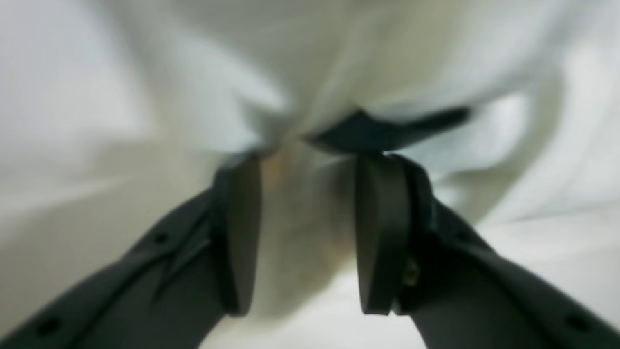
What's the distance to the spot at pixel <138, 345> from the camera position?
The depth is 6.8 centimeters.
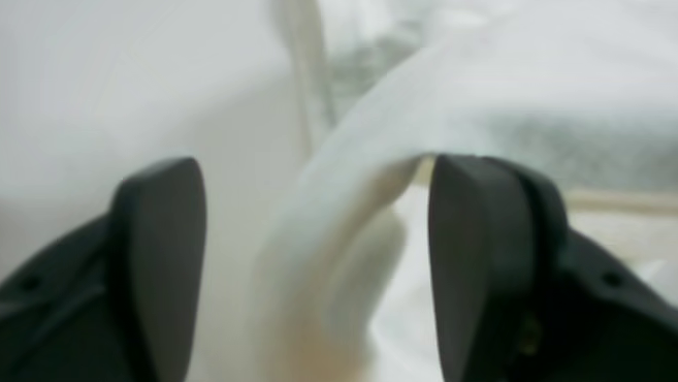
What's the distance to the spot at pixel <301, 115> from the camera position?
The depth is 20.8 centimeters.
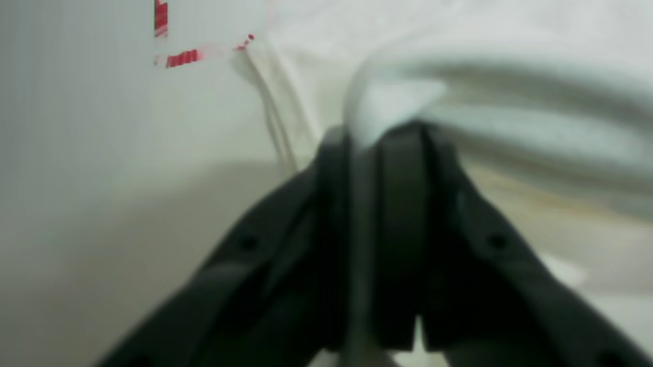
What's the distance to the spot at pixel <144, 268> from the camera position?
The depth is 29.2 centimeters.
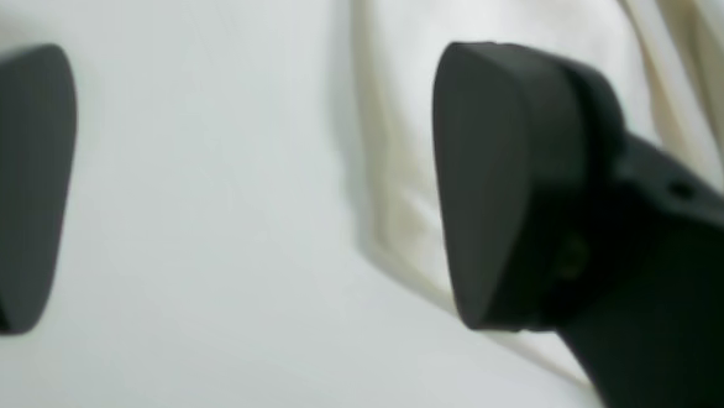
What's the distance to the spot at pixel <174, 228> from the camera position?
The depth is 18.9 centimeters.
